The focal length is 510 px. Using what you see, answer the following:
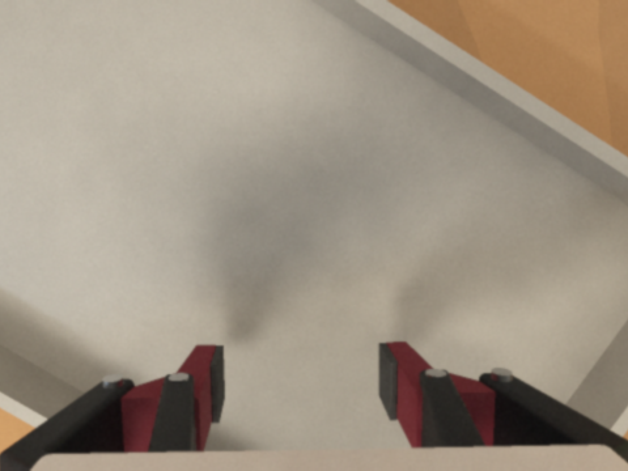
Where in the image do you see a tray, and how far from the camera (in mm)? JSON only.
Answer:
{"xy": [250, 213], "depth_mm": 159}

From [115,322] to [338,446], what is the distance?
0.084 m

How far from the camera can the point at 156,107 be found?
153mm

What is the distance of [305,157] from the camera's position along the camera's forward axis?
0.517ft

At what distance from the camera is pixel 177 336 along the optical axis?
0.163 meters

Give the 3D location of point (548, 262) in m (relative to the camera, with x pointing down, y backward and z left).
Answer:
(0.008, -0.166, -0.073)

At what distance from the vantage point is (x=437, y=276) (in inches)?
6.49

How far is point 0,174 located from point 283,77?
0.305ft

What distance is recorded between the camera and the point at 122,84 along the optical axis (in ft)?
0.498

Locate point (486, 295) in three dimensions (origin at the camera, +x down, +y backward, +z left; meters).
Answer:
(0.019, -0.166, -0.054)

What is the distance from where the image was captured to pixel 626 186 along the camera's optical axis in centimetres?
15.0

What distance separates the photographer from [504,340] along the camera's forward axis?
0.554 feet

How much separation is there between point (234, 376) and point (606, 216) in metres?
0.127

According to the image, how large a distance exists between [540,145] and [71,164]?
5.65 inches

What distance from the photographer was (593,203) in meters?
0.164
